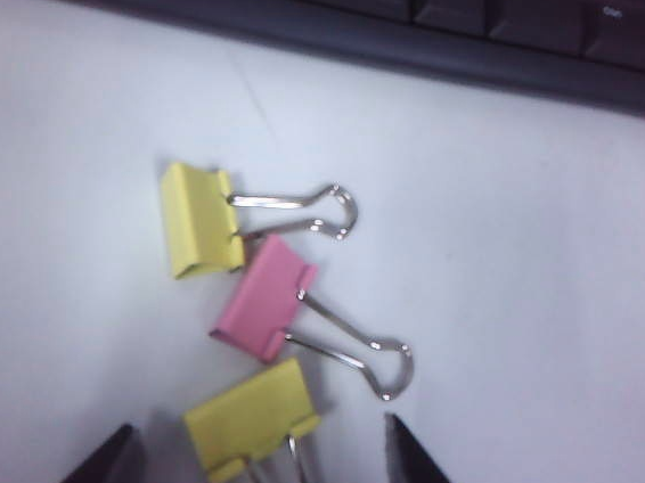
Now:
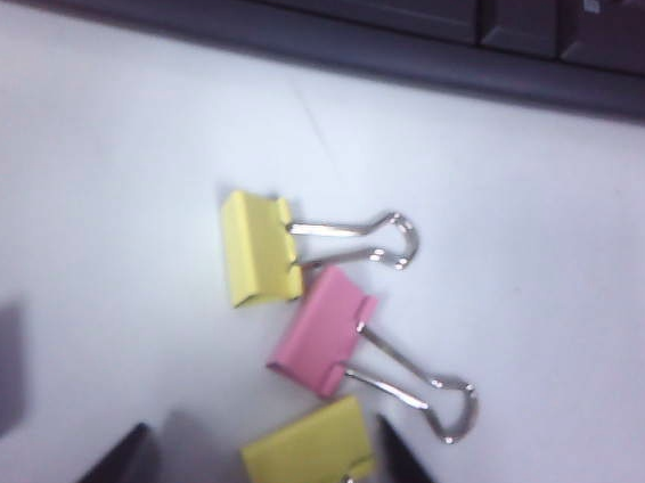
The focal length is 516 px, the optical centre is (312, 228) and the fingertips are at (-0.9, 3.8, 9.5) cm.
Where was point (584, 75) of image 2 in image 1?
[510, 54]
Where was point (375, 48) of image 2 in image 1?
[312, 23]
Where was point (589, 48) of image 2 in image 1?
[516, 28]
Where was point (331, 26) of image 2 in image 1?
[268, 1]
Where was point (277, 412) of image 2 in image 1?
[220, 377]
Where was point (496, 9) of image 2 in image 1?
out of view
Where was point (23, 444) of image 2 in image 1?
out of view
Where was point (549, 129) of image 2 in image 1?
[481, 105]
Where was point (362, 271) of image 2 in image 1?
[303, 241]
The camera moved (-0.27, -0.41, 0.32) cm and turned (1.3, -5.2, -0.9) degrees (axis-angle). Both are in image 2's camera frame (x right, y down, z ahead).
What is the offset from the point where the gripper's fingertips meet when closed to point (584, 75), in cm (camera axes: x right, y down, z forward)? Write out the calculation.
Match in image 1: (510, 54)
Lens distortion: small
Corrected for the turn = (510, 54) rotated by (-1.3, 5.2, 0.9) degrees = (567, 64)
Parallax in x = 567 - 584 = -17 px
Pixels from centre = 567 - 312 = 255 px
Depth = (focal length · move right - pixels from centre · move ahead) / parallax = (516 · (-0.27) - 255 · 0.32) / (-17) = (-139.32 - 81.6) / (-17) = -220.92 / (-17) = 13.0 cm
Right of the camera = (x - centre x) · depth / focal length = (584 - 312) · 13.0 / 516 = 6.9 cm
Down from the camera = (y - centre y) · depth / focal length = (75 - 228) · 13.0 / 516 = -3.9 cm
From the fingertips = (right, down, depth) - fingertips = (6.9, -3.9, 13.0) - (-0.9, 3.8, 9.5) = (7.8, -7.7, 3.5) cm
Between the fingers? no
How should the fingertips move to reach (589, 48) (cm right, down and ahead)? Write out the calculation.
Match in image 1: (516, 28)
Lens distortion: small
Corrected for the turn = (516, 28) rotated by (-1.3, 5.2, 0.9) degrees = (573, 37)
Parallax in x = 573 - 589 = -16 px
Pixels from centre = 573 - 312 = 261 px
Depth = (focal length · move right - pixels from centre · move ahead) / parallax = (516 · (-0.27) - 261 · 0.32) / (-16) = (-139.32 - 83.52) / (-16) = -222.84 / (-16) = 13.9 cm
Right of the camera = (x - centre x) · depth / focal length = (589 - 312) · 13.9 / 516 = 7.5 cm
Down from the camera = (y - centre y) · depth / focal length = (48 - 228) · 13.9 / 516 = -4.8 cm
From the fingertips = (right, down, depth) - fingertips = (7.5, -4.8, 13.9) - (-0.9, 3.8, 9.5) = (8.4, -8.6, 4.4) cm
Between the fingers? no
